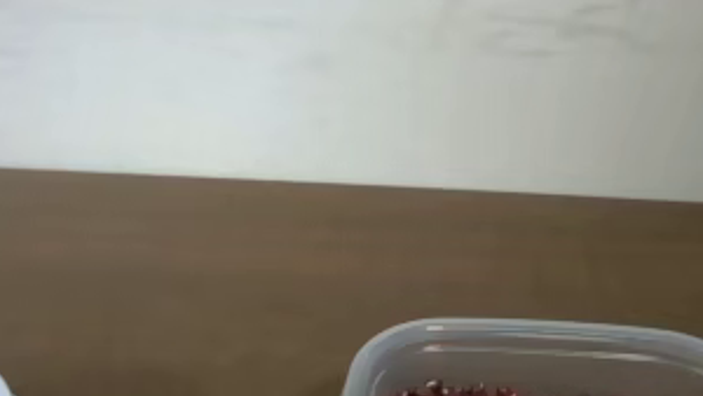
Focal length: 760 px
How much distance separates the camera from point x=408, y=125 in mm? Format: JSON
Answer: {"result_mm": 606}
Depth reading at point x=701, y=298 in mm? Format: JSON
Answer: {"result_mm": 465}
Please estimate how far point x=701, y=298 lies from point x=132, y=8. Use mm. Format: JSON
Answer: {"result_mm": 453}
Depth-wise, point x=94, y=48 or point x=43, y=294: which comes first? Format: JSON
Answer: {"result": "point x=43, y=294"}
Tell me the distance from the camera to point x=132, y=8. Use mm. Format: JSON
Answer: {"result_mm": 597}
What's the camera depth reading for point x=296, y=242 in mm? Format: JSON
Answer: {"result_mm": 536}
